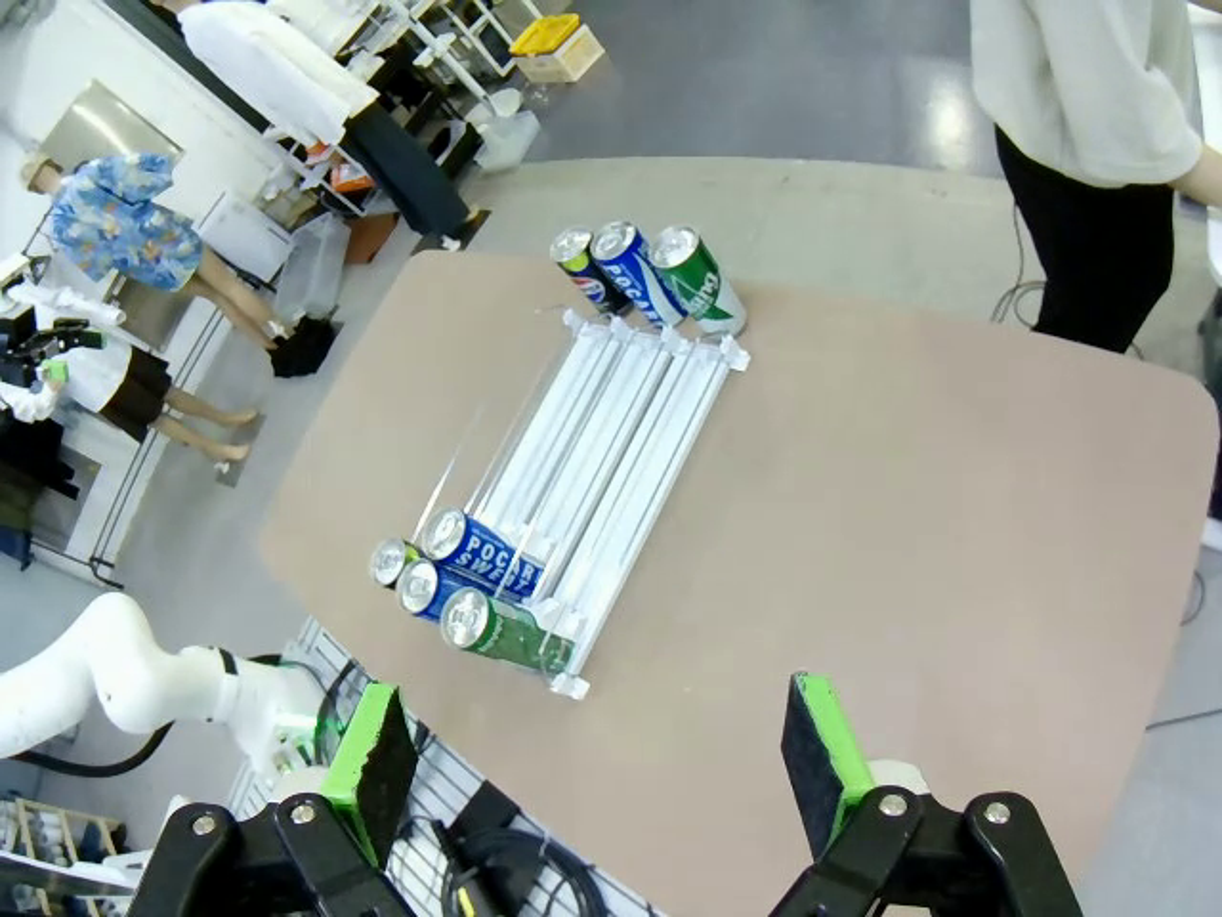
The green can at x=680, y=256 sits 61.8 centimeters from the camera.
The width of the green can at x=680, y=256 is 4.8 centimeters.
